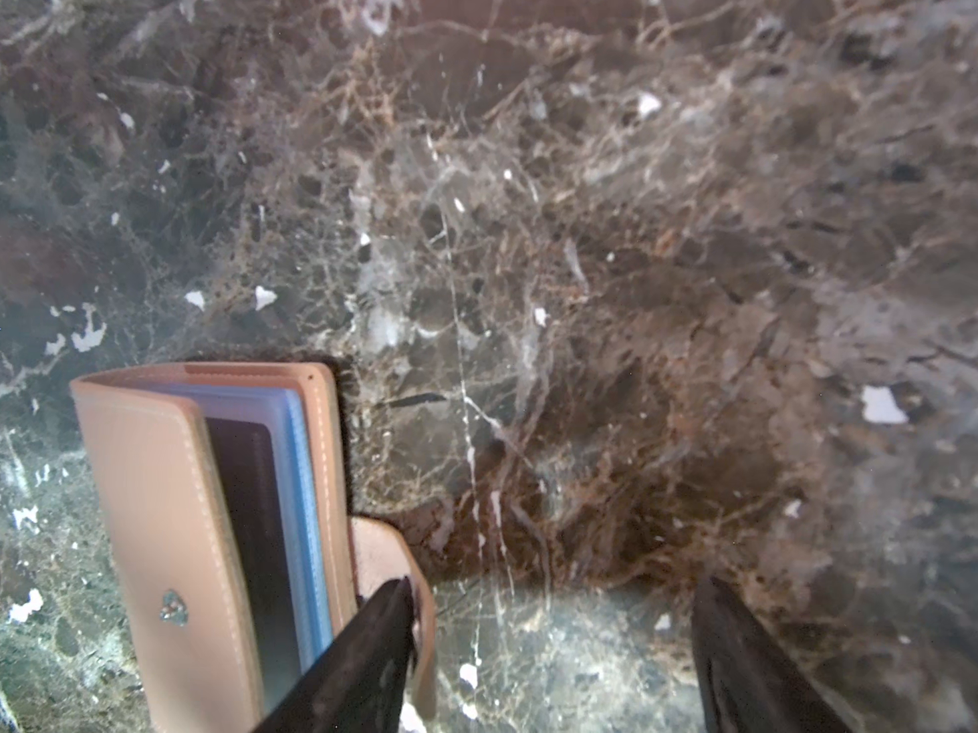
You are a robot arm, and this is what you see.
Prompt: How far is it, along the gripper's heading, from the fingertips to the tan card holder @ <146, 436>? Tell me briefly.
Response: That'd be 0.9 inches.

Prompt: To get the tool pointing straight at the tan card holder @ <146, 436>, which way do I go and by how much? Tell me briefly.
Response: It needs 3.8 inches left and 0.9 inches up.

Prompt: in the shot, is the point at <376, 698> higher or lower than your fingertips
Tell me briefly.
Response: In the shot, the point at <376, 698> appears lower than the fingertips.

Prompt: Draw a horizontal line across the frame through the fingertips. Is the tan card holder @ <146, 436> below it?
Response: No.

